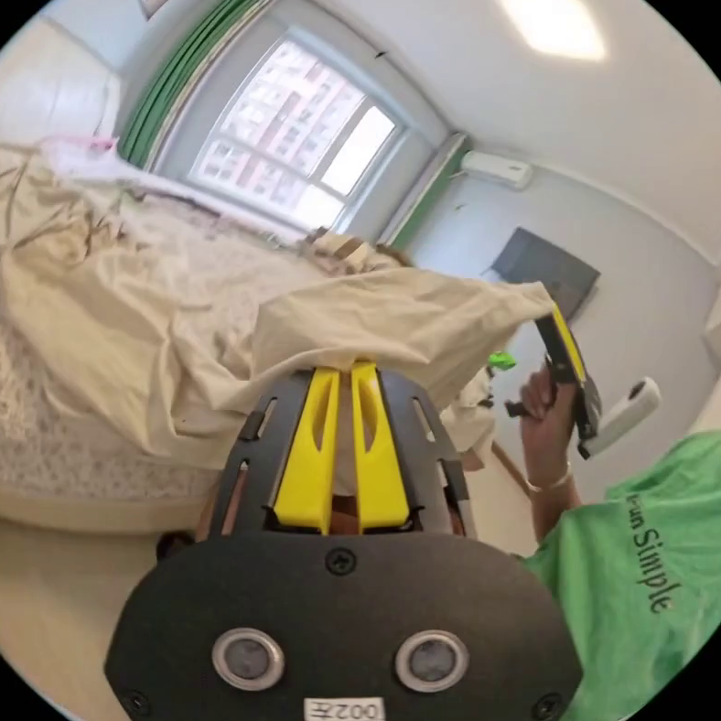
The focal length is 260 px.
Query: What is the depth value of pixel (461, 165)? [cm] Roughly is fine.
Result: 267 cm
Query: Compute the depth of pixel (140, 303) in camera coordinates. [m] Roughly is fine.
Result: 0.31 m
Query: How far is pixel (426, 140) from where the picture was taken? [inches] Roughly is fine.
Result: 99 in
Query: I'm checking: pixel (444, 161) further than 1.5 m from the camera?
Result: yes
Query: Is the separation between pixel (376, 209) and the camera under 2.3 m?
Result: no
